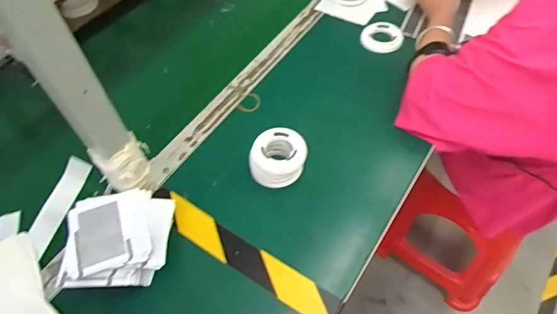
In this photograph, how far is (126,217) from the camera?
1.601 ft

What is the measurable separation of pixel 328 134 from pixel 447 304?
27.77 inches

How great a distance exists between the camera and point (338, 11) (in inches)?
31.07

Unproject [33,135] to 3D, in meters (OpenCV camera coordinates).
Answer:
(-0.386, -0.033, 0.629)

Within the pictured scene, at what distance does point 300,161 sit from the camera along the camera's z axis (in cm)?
55.1

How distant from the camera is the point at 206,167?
0.656m

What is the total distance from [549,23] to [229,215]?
58.8cm

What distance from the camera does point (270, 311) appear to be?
0.632 meters

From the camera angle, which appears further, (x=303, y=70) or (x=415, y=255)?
(x=415, y=255)

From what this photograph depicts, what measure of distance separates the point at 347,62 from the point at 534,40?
0.375 m

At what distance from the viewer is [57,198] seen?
22.61 inches

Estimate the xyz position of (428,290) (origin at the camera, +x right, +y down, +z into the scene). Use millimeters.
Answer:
(452, 405, 1210)

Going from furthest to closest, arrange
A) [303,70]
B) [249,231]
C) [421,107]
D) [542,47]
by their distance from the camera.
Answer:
1. [249,231]
2. [303,70]
3. [421,107]
4. [542,47]

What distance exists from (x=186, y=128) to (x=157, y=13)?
1.381ft

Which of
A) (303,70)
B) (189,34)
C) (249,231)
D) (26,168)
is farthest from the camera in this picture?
(189,34)

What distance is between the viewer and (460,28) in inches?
29.72

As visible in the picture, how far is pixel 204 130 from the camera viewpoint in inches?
25.21

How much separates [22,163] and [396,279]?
103.7 centimetres

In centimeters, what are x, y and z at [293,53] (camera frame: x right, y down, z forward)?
(2.9, -19.2, 74.1)

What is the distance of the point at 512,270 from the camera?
47.44 inches

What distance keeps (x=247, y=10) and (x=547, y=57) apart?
0.806 m

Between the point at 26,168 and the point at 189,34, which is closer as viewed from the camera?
the point at 26,168

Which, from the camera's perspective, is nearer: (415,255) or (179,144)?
(179,144)
